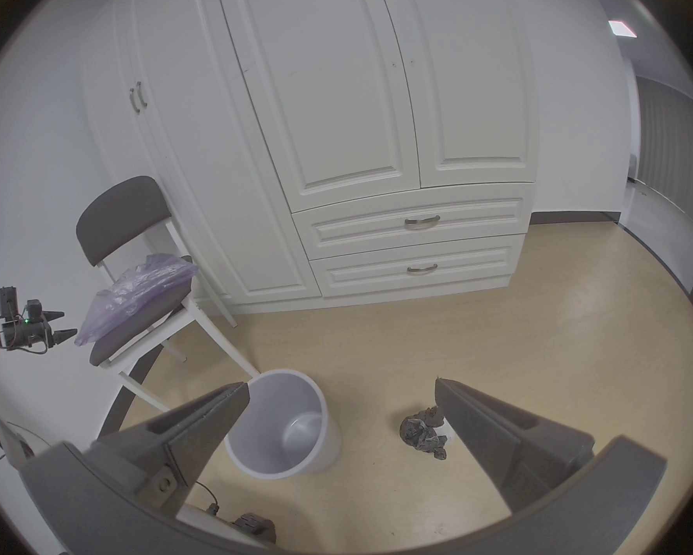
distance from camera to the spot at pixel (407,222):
60 cm.
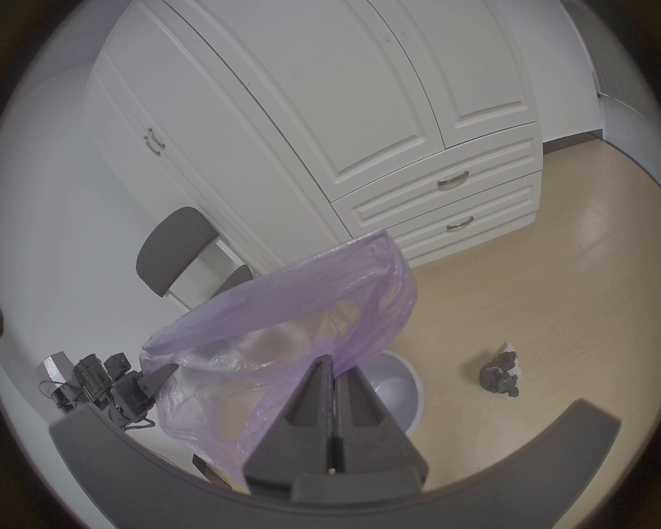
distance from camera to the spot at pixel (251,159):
49 cm.
